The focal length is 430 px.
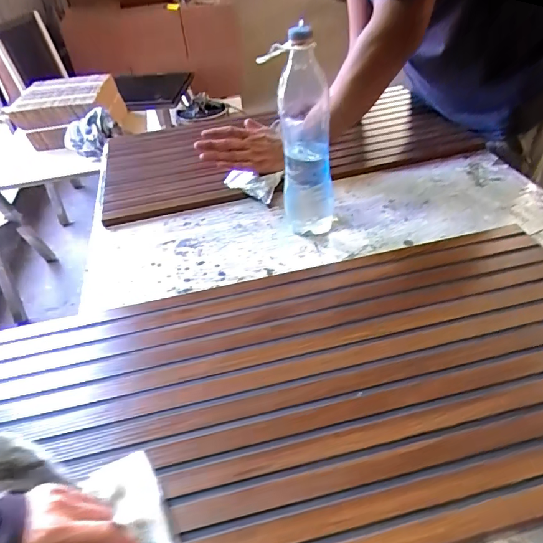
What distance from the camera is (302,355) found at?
520mm

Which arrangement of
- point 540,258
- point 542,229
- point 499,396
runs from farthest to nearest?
point 542,229 → point 540,258 → point 499,396

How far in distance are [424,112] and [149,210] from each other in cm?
79.0

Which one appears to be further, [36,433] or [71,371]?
[71,371]

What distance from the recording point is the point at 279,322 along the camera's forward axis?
22.03 inches

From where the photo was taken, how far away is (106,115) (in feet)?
5.072

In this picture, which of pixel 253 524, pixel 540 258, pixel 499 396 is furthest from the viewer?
pixel 540 258

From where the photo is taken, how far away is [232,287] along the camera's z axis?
63.0 cm

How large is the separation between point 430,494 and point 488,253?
38.1cm

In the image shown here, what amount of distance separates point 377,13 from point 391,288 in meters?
0.472

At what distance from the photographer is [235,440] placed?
0.444 m

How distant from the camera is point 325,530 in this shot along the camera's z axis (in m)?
0.373

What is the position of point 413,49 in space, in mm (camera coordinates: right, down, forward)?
(242, -380, 741)

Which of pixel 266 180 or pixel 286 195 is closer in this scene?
pixel 286 195

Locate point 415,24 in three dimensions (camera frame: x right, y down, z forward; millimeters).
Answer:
(229, -394, 691)

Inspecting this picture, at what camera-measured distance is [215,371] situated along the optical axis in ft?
1.670

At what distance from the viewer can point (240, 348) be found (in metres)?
0.533

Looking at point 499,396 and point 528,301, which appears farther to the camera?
point 528,301

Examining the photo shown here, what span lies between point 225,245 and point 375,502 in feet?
1.501

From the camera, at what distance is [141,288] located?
66.1 cm

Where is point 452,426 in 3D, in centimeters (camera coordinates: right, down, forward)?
(18.3, 15.6, 43.7)

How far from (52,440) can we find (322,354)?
0.308 meters

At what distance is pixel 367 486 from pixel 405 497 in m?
0.034
